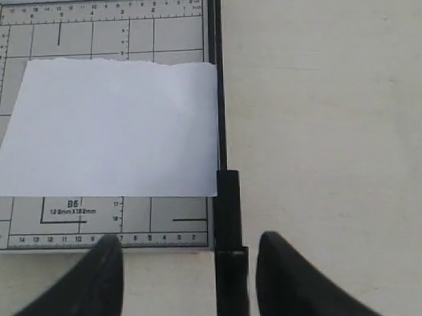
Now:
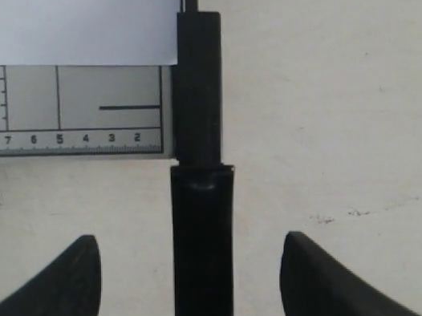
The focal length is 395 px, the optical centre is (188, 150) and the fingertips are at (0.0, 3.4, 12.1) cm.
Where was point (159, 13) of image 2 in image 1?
[205, 169]
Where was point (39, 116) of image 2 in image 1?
[139, 224]
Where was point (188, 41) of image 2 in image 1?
[222, 184]
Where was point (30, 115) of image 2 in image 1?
[134, 224]
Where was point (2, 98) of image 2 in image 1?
[120, 214]
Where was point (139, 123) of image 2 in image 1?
[194, 229]
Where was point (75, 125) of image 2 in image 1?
[159, 230]
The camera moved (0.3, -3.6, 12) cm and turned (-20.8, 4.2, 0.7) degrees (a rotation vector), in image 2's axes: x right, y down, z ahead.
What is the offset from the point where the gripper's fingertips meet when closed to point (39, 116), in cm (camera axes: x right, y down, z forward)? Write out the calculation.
Same point in image 1: (139, 224)
Lens distortion: small
With the camera's turn undone = (139, 224) rotated by (20.8, -4.2, -0.7) degrees = (109, 80)
Shift in x = 109 - 39 = 70 px
Pixels from centre = 109 - 188 = -79 px
Depth = (focal length * move right - pixels from centre * move ahead) / shift = (395 * 0.3 - (-79) * 12) / 70 = (118.5 - (-948)) / 70 = 1066.5 / 70 = 15.2 cm
Right of the camera = (x - centre x) * depth / focal length = (39 - 188) * 15.2 / 395 = -5.7 cm
Down from the camera = (y - centre y) * depth / focal length = (116 - 150) * 15.2 / 395 = -1.3 cm
From the fingertips = (right, down, depth) - fingertips = (-5.7, -1.3, 15.2) - (0.0, 3.4, 12.1) = (-5.7, -4.7, 3.1) cm
Between the fingers? no
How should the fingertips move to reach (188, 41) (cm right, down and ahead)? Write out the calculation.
Same point in image 1: (222, 184)
Lens distortion: small
With the camera's turn undone = (222, 184) rotated by (20.8, -4.2, -0.7) degrees = (193, 37)
Shift in x = 193 - 188 = 5 px, too small to triangulate
Depth by eye ~ 13.5 cm
Right of the camera = (x - centre x) * depth / focal length = (188 - 188) * 13.5 / 395 = 0.0 cm
Down from the camera = (y - centre y) * depth / focal length = (41 - 150) * 13.5 / 395 = -3.7 cm
From the fingertips = (right, down, depth) - fingertips = (0.0, -3.7, 13.5) - (0.0, 3.4, 12.1) = (0.0, -7.1, 1.4) cm
Between the fingers? no
